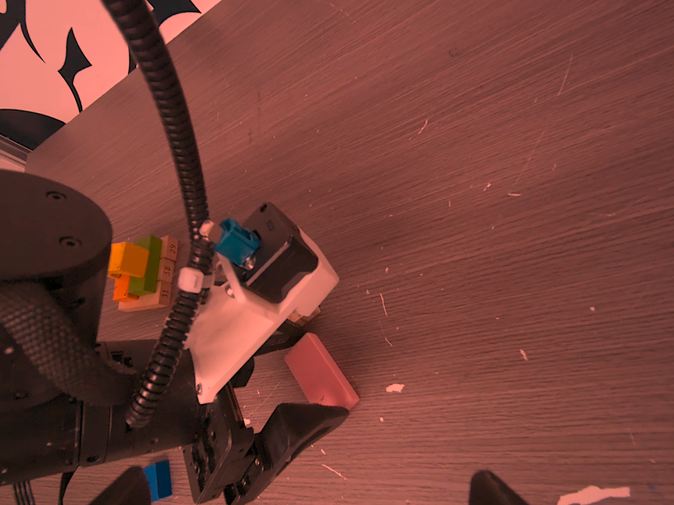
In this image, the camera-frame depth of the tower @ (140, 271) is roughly 36.5 cm.
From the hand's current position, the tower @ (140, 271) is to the left.
